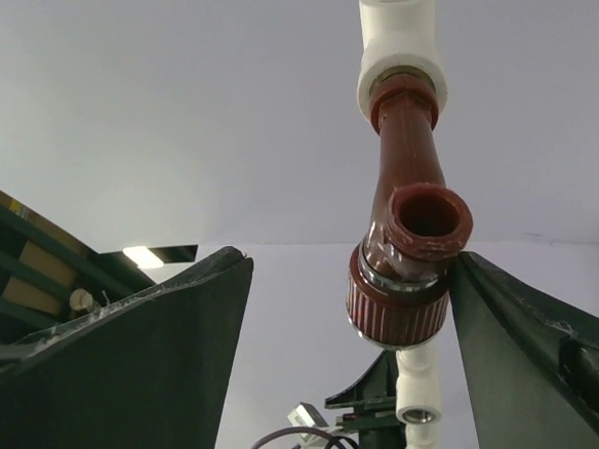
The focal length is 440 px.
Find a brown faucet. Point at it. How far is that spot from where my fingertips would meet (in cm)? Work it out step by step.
Where the fingertips would meet: at (348, 255), depth ≈ 14.9 cm
Brown faucet: at (411, 290), depth ≈ 13.0 cm
Forward = object depth − fingertip depth = 13.0 − 14.9 = -1.9 cm
Right of the fingertips ≈ 1.9 cm
Down from the fingertips ≈ 0.8 cm
Straight-line distance = √(forward² + right² + down²) = √((-1.9)² + 1.9² + 0.8²) = 2.8 cm
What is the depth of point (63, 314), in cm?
203.2
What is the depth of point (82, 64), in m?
0.592
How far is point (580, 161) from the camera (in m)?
0.700
